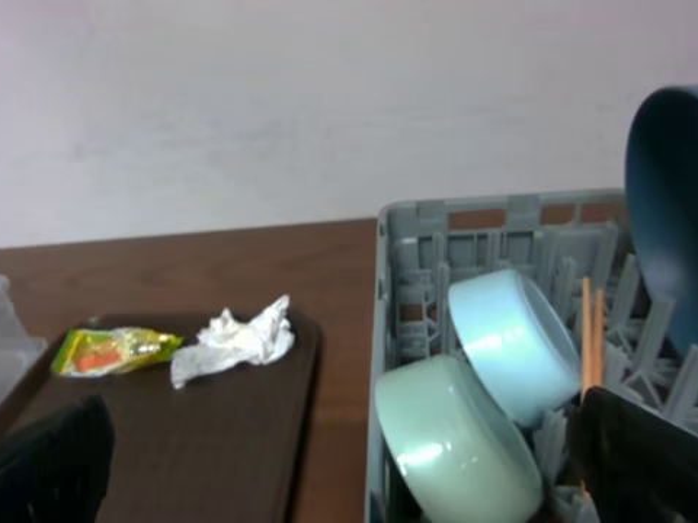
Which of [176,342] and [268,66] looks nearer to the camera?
[176,342]

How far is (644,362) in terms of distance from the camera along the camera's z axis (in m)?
0.389

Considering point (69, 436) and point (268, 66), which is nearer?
point (69, 436)

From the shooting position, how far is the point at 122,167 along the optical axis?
2.155 feet

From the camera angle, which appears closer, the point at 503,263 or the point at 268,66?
the point at 503,263

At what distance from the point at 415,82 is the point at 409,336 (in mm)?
319

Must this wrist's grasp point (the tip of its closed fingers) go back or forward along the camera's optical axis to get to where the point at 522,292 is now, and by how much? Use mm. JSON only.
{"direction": "forward", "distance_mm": 240}

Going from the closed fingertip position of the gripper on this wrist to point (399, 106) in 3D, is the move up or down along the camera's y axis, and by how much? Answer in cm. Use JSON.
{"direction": "up", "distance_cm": 23.1}

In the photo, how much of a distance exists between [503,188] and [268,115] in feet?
1.091

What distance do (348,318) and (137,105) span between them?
1.302 feet

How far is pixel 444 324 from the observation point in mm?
455

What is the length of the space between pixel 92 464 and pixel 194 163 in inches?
24.13

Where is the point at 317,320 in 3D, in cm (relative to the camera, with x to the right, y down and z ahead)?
(-3.5, 6.4, 51.8)

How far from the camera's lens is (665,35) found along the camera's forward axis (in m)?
0.547

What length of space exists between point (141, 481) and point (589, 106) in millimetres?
633

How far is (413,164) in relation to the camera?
2.102 feet

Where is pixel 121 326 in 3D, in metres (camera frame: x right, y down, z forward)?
(-0.259, 0.073, 0.527)

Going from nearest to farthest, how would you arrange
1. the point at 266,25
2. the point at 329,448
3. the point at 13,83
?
1. the point at 329,448
2. the point at 266,25
3. the point at 13,83

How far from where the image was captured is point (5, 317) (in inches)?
18.22

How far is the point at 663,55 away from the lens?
1.830 feet

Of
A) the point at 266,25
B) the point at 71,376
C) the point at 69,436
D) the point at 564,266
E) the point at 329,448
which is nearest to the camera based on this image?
the point at 69,436

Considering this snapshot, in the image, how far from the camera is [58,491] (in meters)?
0.078

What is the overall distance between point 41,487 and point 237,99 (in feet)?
1.932

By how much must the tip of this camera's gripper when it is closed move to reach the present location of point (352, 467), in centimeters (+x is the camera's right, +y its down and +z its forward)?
(0.6, 12.7, 27.6)

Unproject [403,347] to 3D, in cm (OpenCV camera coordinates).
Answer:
(5.1, 8.2, 45.0)

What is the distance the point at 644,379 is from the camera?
38.4 centimetres

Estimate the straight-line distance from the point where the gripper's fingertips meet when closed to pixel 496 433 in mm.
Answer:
197
